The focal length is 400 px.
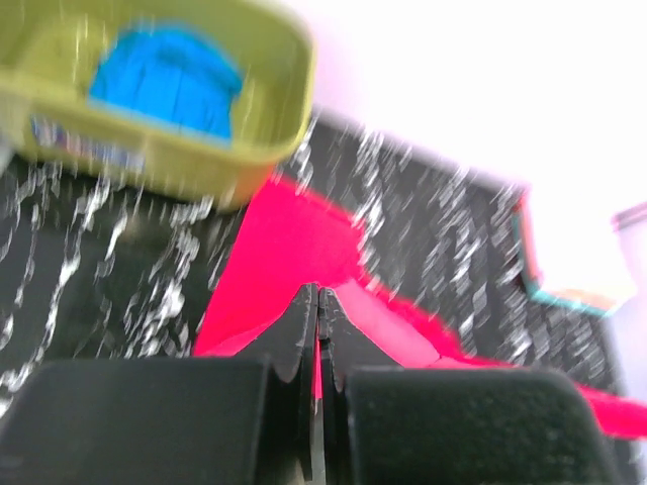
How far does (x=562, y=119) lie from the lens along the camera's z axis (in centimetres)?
70.1

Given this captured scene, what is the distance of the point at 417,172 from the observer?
2.607ft

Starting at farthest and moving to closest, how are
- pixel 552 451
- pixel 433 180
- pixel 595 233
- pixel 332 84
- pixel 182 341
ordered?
pixel 595 233, pixel 433 180, pixel 332 84, pixel 182 341, pixel 552 451

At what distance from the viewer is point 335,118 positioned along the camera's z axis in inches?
29.73

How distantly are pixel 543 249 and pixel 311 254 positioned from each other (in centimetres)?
49.7

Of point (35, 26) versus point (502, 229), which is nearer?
point (35, 26)

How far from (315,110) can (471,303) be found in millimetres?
458

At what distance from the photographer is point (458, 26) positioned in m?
0.567

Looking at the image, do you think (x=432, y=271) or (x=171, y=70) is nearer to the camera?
(x=171, y=70)

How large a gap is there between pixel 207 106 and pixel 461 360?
572 millimetres

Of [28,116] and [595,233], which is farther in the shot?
[595,233]

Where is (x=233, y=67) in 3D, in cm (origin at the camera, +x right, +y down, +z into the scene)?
(-14.9, -29.0, 63.5)

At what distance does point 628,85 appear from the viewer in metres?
0.629

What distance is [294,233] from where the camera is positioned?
2.027 feet

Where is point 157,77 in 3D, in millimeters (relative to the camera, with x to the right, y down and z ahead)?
(-243, -245, 565)

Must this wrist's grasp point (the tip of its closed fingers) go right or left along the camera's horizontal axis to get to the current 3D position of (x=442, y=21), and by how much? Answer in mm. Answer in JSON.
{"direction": "right", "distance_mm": 171}

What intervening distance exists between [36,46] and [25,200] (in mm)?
225

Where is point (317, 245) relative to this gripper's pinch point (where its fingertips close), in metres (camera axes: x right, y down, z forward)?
(-0.009, -0.021, 0.476)

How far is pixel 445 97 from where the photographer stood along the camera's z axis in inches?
26.92

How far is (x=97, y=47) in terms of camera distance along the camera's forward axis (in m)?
0.578

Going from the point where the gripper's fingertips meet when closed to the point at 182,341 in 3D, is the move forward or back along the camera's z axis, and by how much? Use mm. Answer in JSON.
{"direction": "forward", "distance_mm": 343}

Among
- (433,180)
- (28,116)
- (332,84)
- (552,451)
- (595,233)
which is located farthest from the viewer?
(595,233)

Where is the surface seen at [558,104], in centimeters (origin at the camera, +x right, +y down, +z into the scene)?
(40.3, -24.4, 67.3)

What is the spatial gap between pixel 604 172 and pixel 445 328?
503 millimetres

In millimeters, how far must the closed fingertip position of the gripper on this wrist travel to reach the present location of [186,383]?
116

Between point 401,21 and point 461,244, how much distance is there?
406mm

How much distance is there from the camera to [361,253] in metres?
0.657
